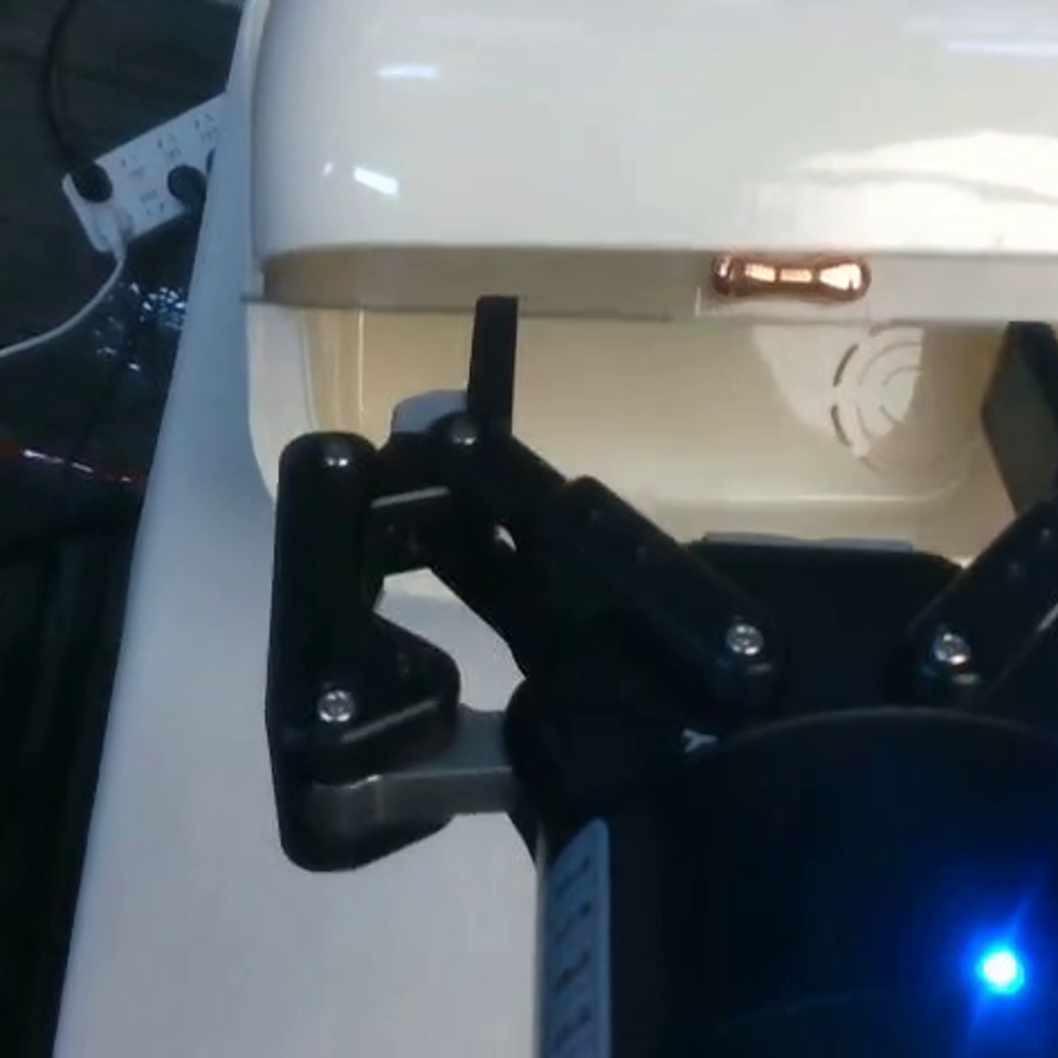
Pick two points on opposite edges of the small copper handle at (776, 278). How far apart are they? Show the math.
Actual span ≈ 4.4 cm
Endpoints: (710, 277), (870, 281)
Span in the image = √((870 − 710)² + (281 − 277)²) = 160 px
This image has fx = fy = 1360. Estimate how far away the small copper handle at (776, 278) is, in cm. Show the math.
Depth = focal length × actual span / span in the image = 1360 × 4.4 / 160 = 37.4 cm
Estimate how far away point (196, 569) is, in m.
0.66
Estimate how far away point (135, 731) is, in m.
0.67
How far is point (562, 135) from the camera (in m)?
0.37
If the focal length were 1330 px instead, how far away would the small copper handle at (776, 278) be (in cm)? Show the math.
Depth = focal length × actual span / span in the image = 1330 × 4.4 / 160 = 36.6 cm
